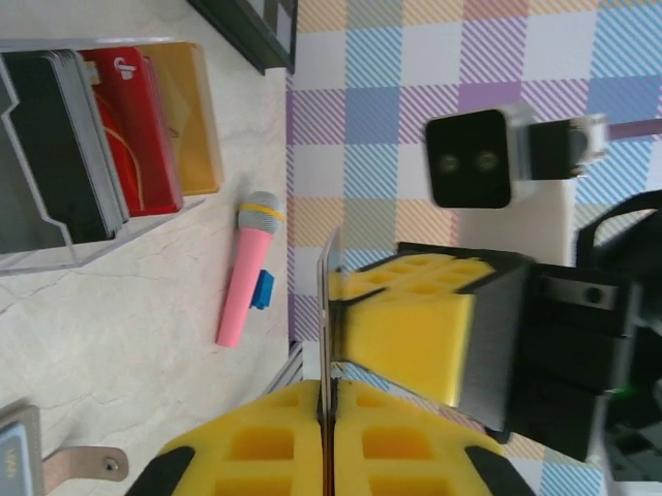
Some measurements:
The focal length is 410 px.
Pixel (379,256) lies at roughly 0.696m from the camera.
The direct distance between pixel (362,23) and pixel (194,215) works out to 0.445m.
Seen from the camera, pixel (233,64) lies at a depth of 0.440m.
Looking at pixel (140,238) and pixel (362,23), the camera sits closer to pixel (140,238).
